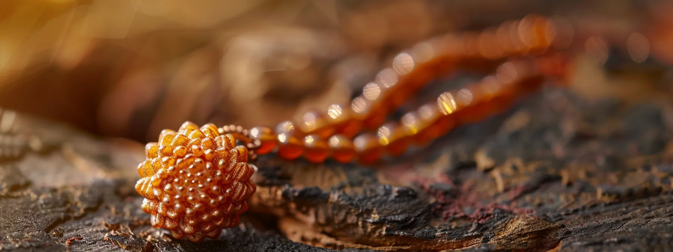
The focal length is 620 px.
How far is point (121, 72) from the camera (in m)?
0.170
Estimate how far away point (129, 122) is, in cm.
16.1
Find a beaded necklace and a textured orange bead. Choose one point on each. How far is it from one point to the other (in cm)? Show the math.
Beaded necklace: pixel (347, 133), depth ≈ 13.1 cm
Textured orange bead: pixel (194, 182), depth ≈ 9.6 cm
Difference across the image ≈ 2.5 cm
Depth difference = 13.1 − 9.6 = 3.5 cm
Distance = √(difference across the image² + depth difference²) = √(2.5² + 3.5²) = 4.3 cm
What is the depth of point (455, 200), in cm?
11.1
